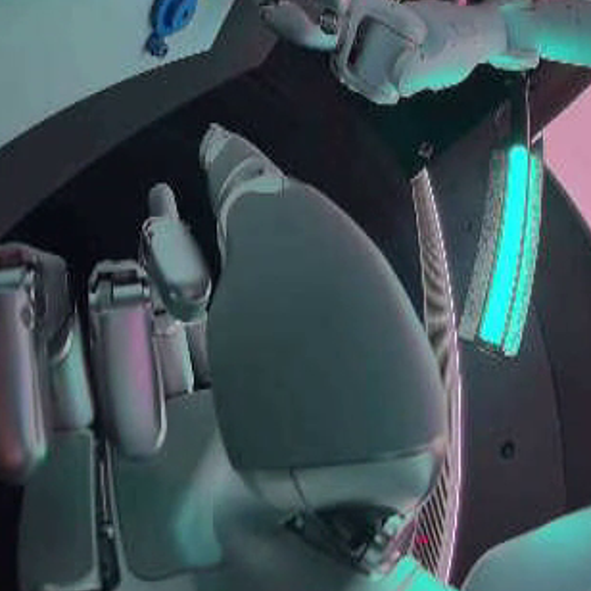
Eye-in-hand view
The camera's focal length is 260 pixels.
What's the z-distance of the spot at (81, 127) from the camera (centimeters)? Estimated at 19.1 centimeters.
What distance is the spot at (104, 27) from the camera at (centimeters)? The depth is 12.3 centimeters.
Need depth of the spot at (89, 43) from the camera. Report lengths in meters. It's roughly 0.120 meters from the lens.
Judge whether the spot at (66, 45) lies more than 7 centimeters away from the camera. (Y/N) Y
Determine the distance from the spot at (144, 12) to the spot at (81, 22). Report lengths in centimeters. ~7.6 centimeters
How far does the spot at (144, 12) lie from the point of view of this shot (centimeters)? Around 15.0 centimeters.
